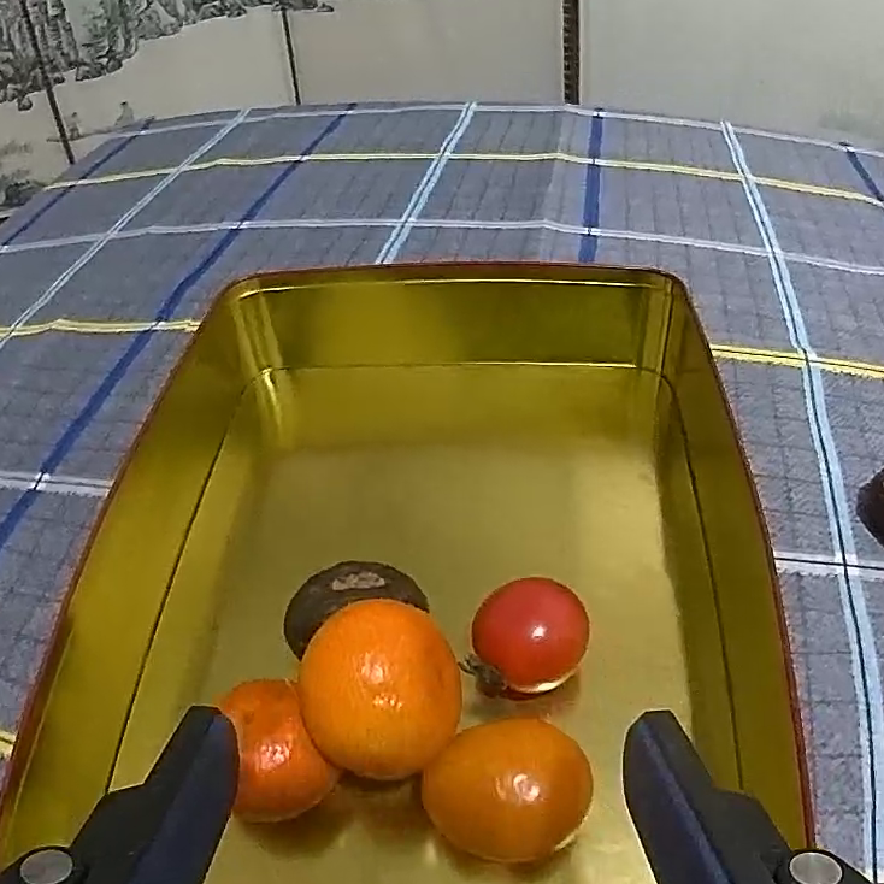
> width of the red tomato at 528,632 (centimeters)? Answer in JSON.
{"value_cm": 3.1}
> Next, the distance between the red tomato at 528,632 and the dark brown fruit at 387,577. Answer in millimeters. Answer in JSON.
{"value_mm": 44}
